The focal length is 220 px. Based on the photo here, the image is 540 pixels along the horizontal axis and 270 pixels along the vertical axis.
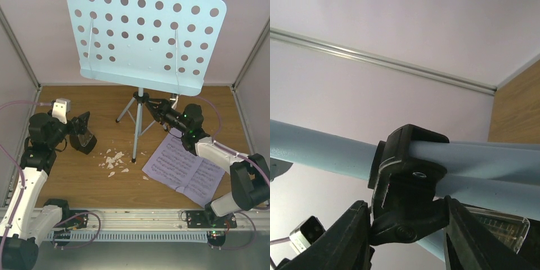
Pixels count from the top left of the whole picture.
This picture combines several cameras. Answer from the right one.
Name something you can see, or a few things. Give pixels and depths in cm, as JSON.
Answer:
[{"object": "metronome", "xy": [498, 227], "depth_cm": 35.4}]

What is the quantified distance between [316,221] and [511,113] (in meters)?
0.541

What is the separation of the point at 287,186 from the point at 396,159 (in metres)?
0.717

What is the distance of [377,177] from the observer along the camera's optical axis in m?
0.101

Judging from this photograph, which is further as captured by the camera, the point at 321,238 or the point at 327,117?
the point at 327,117

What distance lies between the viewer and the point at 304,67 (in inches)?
29.68

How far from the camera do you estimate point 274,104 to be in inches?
28.53

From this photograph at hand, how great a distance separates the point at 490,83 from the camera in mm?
772

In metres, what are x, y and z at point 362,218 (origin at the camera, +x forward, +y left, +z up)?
(0.079, 0.015, -0.030)

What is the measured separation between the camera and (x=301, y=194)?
0.686 m

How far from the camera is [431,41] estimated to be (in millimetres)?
622

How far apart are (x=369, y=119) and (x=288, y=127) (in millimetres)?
639

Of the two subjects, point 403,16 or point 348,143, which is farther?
point 403,16

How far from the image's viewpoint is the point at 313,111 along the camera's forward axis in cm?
73.3

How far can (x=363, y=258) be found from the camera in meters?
0.081

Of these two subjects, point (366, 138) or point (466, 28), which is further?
point (366, 138)

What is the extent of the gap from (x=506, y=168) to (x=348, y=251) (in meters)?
0.063

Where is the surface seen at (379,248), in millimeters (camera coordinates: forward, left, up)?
(681, 78, -353)
